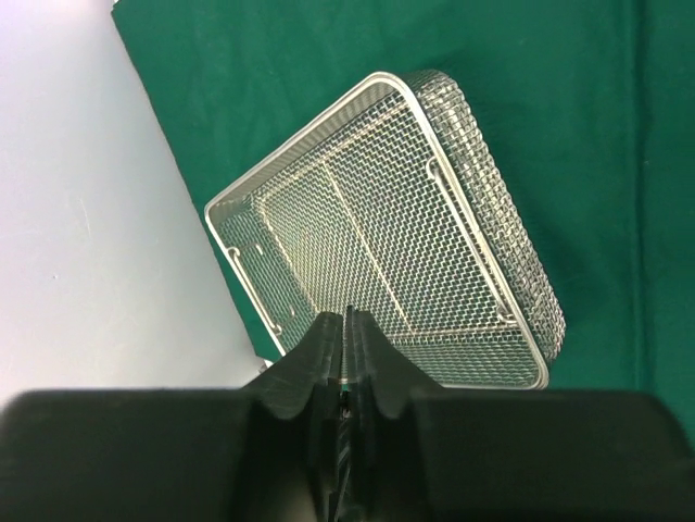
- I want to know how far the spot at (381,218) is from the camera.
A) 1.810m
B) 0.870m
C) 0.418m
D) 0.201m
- C
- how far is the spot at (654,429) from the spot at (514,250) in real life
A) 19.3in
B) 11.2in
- B
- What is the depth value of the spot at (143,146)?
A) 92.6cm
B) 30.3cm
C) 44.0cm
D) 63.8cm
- D
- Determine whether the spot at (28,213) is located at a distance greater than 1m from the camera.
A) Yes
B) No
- B
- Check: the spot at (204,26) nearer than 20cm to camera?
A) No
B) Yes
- A
